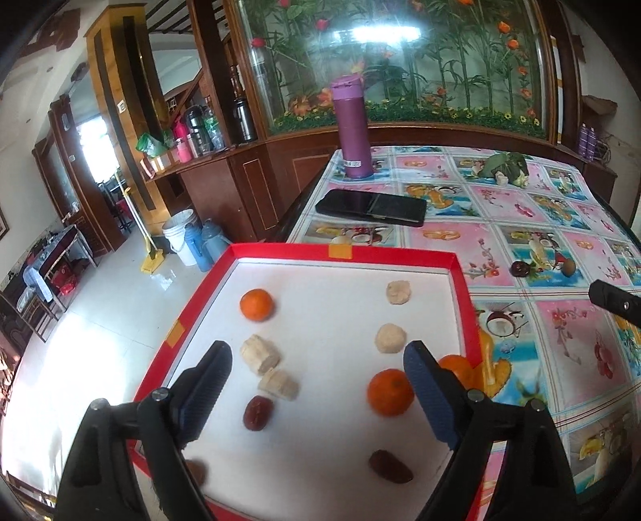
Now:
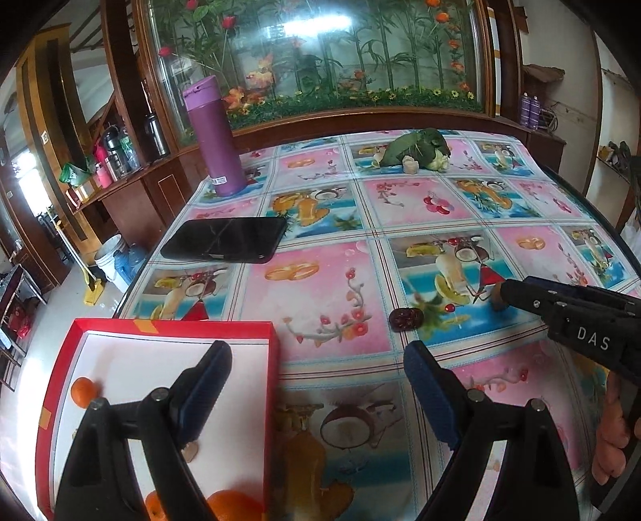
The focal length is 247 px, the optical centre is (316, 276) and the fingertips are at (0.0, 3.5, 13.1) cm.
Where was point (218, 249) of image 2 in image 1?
[378, 212]
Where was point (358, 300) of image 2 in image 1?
[490, 257]
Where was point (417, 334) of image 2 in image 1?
[525, 279]
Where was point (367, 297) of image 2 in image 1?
[494, 256]
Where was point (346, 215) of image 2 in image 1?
[466, 206]
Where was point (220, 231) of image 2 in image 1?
[375, 199]
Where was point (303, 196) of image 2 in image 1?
[429, 188]
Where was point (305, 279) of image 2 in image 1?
[453, 240]
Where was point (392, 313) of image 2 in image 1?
[513, 265]
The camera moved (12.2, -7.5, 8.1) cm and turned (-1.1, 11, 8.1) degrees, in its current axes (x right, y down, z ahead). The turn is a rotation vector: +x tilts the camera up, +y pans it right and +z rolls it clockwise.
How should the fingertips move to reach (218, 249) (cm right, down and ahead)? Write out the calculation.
Same point in image 1: (378, 212)
Lens distortion: too large to triangulate
Depth by eye ≈ 26.6 cm
Right of the camera ≈ -11.3 cm
Down from the camera ≈ -3.1 cm
From the fingertips = (right, down, depth) − fingertips = (-11.3, -3.1, 26.6) − (0.0, 3.5, 13.1) = (-11.3, -6.6, 13.5) cm
If I closed now, would that point be between the fingertips? no
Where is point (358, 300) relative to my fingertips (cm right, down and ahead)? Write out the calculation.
Same point in image 1: (490, 257)
Lens distortion: too large to triangulate
Depth by eye ≈ 20.3 cm
Right of the camera = (x − centre x) × depth / focal length = (358 − 316) × 20.3 / 247 = 3.5 cm
Down from the camera = (y − centre y) × depth / focal length = (300 − 276) × 20.3 / 247 = 2.0 cm
From the fingertips = (right, down, depth) − fingertips = (3.5, 2.0, 20.3) − (0.0, 3.5, 13.1) = (3.5, -1.5, 7.2) cm
If I closed now, would that point be between the fingertips? no
